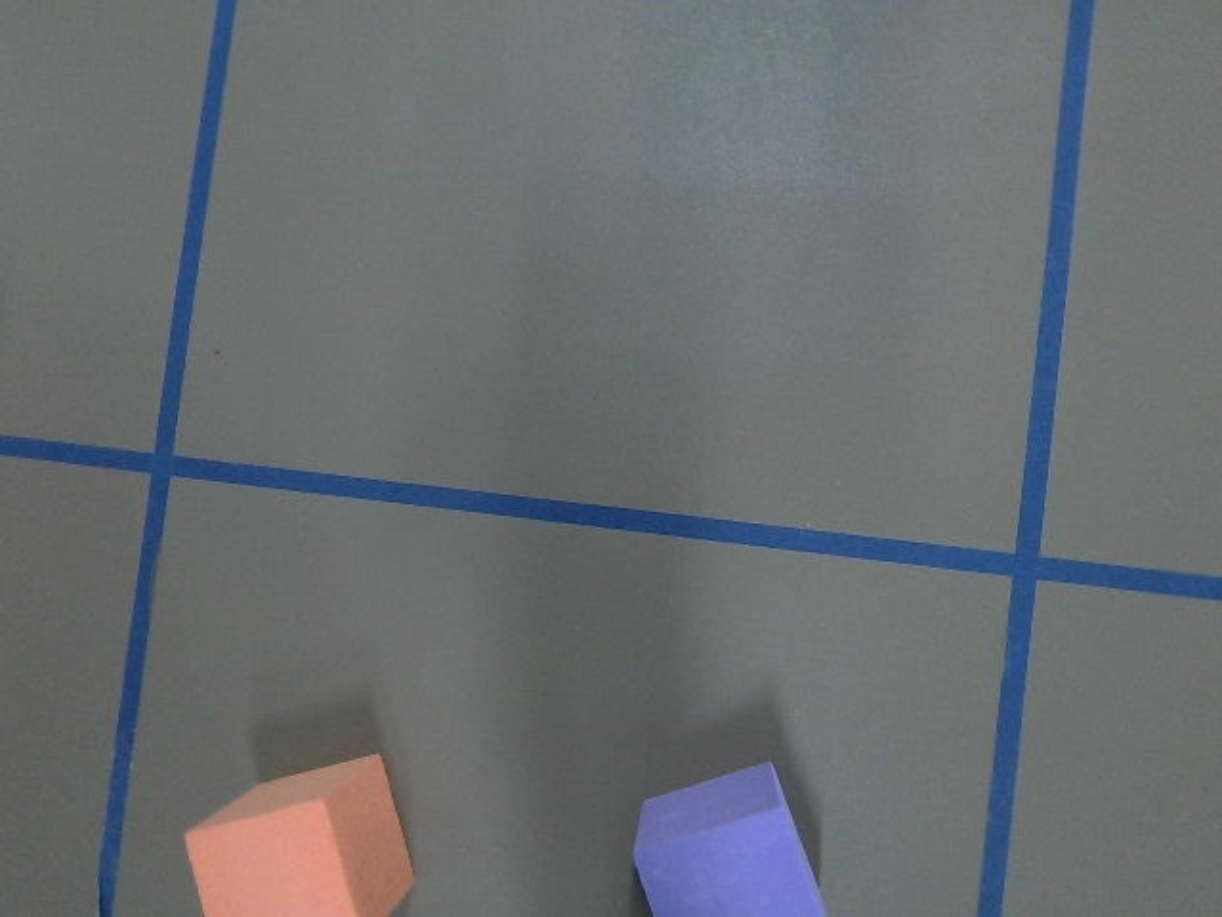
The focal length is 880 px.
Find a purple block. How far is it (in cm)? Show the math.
Pixel: (718, 851)
Endpoints: (645, 886), (798, 838)
Size in the image = sqrt((798 - 645)^2 + (886 - 838)^2) = 160 px
Real size ≈ 6.1 cm
Depth = focal length * real size / size in the image = 880 * 6.1 / 160 = 33.5 cm
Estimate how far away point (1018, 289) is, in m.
0.39
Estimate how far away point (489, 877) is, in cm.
40.3
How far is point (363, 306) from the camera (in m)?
0.42
